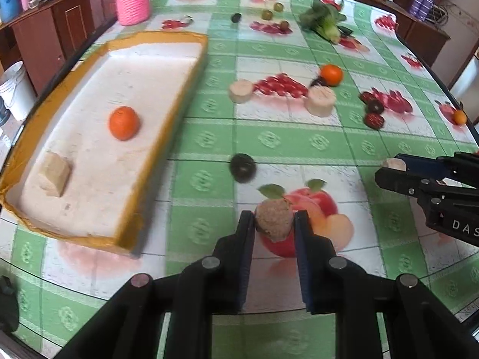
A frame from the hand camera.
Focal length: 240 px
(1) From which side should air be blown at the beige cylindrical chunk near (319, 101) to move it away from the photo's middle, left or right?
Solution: Left
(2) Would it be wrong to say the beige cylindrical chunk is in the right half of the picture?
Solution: No
